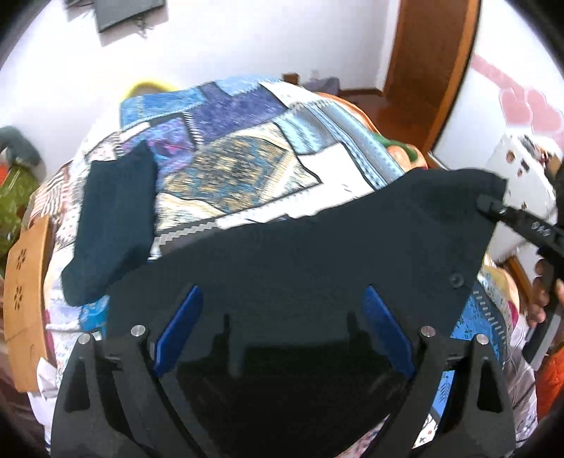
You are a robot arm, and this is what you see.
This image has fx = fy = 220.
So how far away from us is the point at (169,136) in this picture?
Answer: About 43.7 centimeters
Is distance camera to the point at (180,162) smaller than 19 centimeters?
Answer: No
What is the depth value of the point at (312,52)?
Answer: About 126.2 centimeters
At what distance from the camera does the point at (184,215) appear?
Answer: About 26.0 centimeters
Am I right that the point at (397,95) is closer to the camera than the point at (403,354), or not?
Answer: No
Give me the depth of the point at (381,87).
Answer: About 177.5 centimeters
